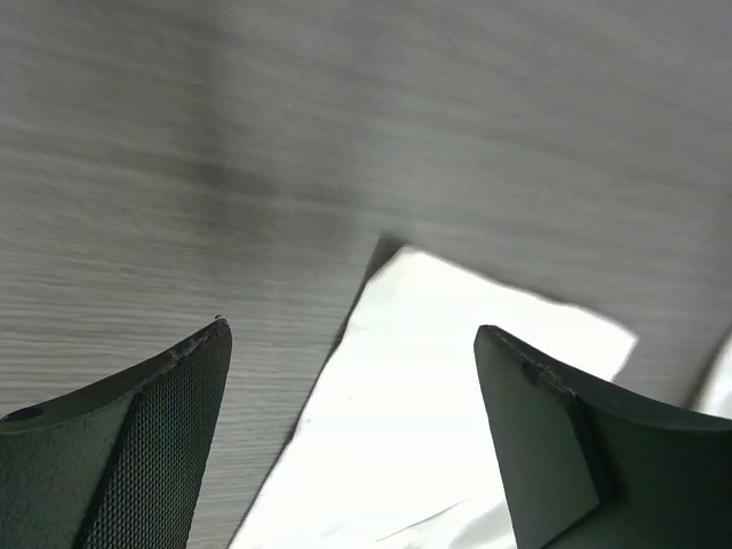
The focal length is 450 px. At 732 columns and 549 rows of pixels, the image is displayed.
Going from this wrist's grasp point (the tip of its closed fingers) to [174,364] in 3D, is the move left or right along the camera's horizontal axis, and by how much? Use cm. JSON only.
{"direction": "left", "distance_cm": 4.2}

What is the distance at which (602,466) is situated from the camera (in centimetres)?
7.4

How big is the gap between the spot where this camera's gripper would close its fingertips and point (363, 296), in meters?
0.054

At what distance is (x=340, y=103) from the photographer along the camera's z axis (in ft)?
0.565

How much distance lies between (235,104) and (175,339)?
0.309ft

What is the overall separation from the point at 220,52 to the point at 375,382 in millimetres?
156

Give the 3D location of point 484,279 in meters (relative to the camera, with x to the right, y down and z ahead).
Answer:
(0.058, 0.001, 0.224)

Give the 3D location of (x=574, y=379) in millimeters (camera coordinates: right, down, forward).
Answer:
(45, 22, 96)

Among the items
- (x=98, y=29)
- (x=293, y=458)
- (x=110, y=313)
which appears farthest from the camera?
(x=293, y=458)

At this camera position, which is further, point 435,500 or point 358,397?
point 435,500

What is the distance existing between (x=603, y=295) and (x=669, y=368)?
0.330ft

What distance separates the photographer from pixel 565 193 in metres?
0.224

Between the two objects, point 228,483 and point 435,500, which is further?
point 435,500

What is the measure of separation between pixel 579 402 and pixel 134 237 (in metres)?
0.152

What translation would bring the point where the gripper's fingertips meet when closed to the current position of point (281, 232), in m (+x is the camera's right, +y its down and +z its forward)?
(-0.031, -0.036, 0.032)

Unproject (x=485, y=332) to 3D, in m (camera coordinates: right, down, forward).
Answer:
(0.037, 0.017, 0.142)

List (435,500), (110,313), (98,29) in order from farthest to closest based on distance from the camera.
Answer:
(435,500) > (110,313) > (98,29)

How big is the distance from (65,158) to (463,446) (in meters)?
0.235

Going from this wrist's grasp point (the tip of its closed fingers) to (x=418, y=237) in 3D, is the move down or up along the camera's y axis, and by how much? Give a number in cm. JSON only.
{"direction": "up", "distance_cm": 3.6}

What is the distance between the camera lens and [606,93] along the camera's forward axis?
21.3 centimetres

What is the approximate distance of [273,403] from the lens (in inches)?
8.12

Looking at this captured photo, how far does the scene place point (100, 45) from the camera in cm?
14.1

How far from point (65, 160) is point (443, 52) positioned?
0.144 m

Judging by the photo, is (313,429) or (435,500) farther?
(435,500)

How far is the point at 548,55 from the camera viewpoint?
0.196 metres

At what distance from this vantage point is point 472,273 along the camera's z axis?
0.722 feet

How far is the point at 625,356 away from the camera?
0.920ft
